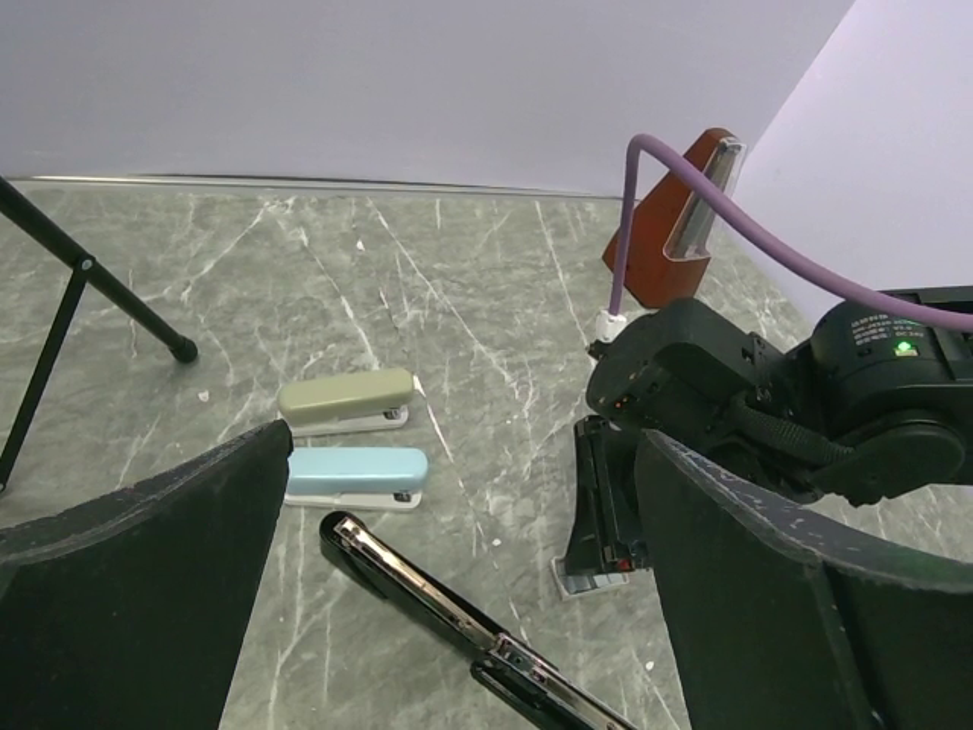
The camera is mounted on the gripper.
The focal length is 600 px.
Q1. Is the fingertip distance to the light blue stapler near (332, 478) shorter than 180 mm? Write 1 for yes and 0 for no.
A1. 0

